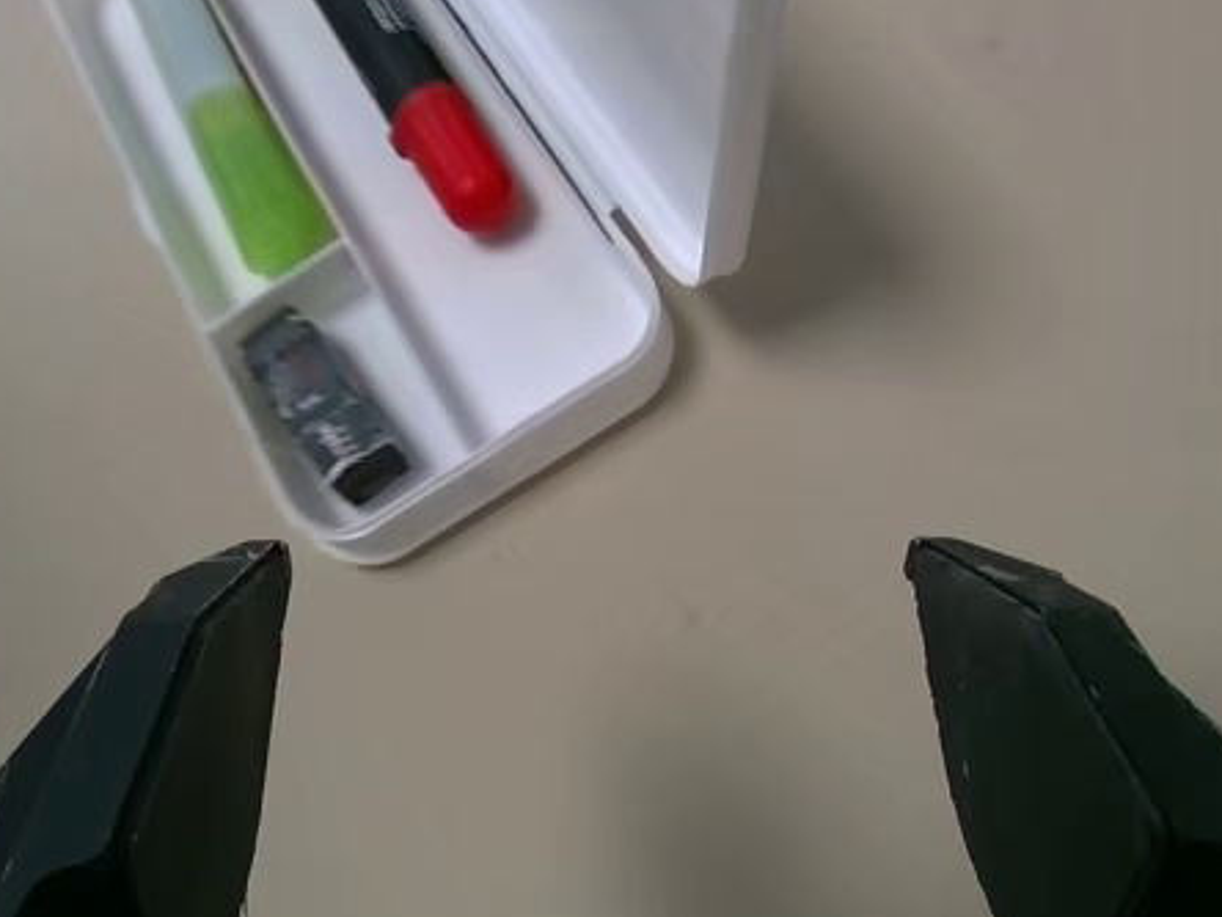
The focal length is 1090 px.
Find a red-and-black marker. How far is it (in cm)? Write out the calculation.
Location: (438, 133)
Edges: (354, 60), (415, 23)
Apparent span = √((415 - 354)² + (60 - 23)²) = 71 px
Real span ≈ 1.6 cm
Distance = focal length · real span / apparent span = 1090 · 1.6 / 71 = 24.6 cm
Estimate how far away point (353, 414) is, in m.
0.215
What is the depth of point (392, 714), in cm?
20.4
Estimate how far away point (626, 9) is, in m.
0.184
